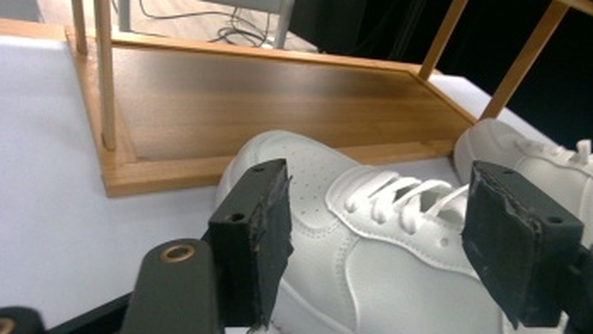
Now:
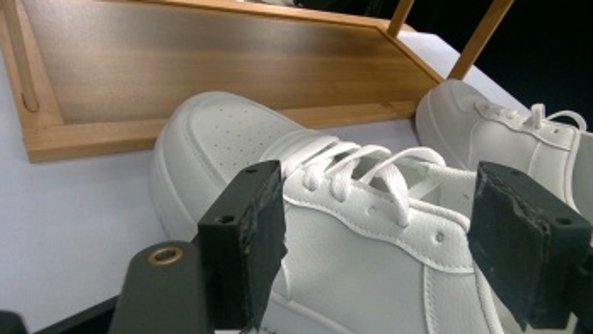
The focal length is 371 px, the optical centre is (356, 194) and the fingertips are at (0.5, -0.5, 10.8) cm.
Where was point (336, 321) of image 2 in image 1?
out of view
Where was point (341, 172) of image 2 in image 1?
[408, 206]
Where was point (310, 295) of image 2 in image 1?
[380, 328]
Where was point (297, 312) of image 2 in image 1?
out of view
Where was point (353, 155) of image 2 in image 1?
[417, 190]
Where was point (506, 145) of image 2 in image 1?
[554, 181]
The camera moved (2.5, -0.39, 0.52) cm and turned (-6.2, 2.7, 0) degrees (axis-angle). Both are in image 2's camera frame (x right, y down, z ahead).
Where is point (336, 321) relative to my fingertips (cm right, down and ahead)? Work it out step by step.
Match in image 1: out of view, so can't triangulate
Depth ≈ 17.2 cm
Right of the camera = (x - centre x) · depth / focal length = (336 - 356) · 17.2 / 371 = -0.9 cm
Down from the camera = (y - centre y) · depth / focal length = (321 - 194) · 17.2 / 371 = 5.9 cm
From the fingertips = (right, down, depth) - fingertips = (-0.9, 5.9, 17.2) - (0.5, -0.5, 10.8) = (-1.4, 6.4, 6.4) cm
If I closed now, would that point be between the fingertips? no
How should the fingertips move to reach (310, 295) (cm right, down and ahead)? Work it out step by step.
Match in image 1: (380, 328)
Lens distortion: small
With the camera's turn undone = (380, 328) rotated by (6.2, -2.7, 0) degrees = (362, 284)
Parallax in x = 362 - 310 = 52 px
Pixels from centre = 362 - 356 = 6 px
Depth = (focal length · move right - pixels from centre · move ahead) / parallax = (371 · 2.5 - 6 · 0.52) / 52 = (927.5 - 3.12) / 52 = 924.38 / 52 = 17.8 cm
Right of the camera = (x - centre x) · depth / focal length = (310 - 356) · 17.8 / 371 = -2.2 cm
Down from the camera = (y - centre y) · depth / focal length = (295 - 194) · 17.8 / 371 = 4.8 cm
From the fingertips = (right, down, depth) - fingertips = (-2.2, 4.8, 17.8) - (0.5, -0.5, 10.8) = (-2.7, 5.3, 7.0) cm
If I closed now, would that point be between the fingertips? no
